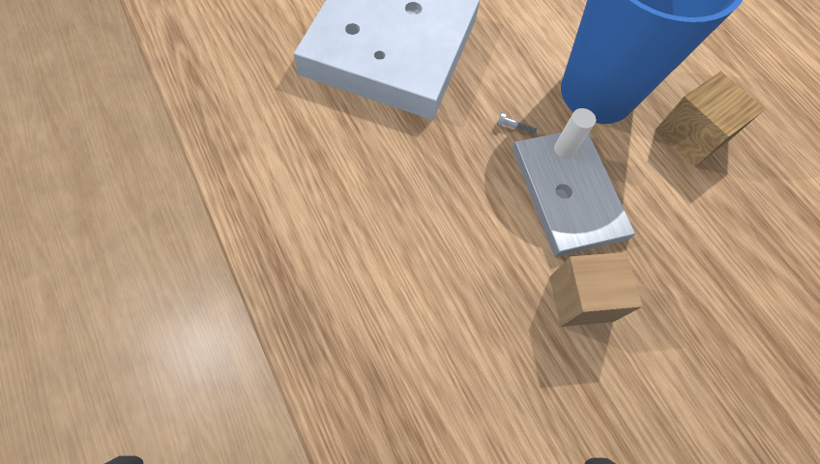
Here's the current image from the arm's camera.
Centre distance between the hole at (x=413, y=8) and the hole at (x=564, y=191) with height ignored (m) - 0.160 metres
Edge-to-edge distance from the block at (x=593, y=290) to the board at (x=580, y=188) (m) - 0.012 metres
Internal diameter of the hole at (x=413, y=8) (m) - 0.012 metres
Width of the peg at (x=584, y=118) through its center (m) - 0.014 metres
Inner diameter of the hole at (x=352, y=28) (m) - 0.010 metres
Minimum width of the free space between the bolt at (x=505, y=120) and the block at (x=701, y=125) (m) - 0.081 metres
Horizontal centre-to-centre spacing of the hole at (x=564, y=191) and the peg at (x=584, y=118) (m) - 0.030 metres
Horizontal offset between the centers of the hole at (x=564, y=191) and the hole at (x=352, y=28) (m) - 0.172 metres
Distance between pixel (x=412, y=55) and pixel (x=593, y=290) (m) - 0.183 metres
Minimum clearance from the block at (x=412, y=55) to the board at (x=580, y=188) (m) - 0.054 metres
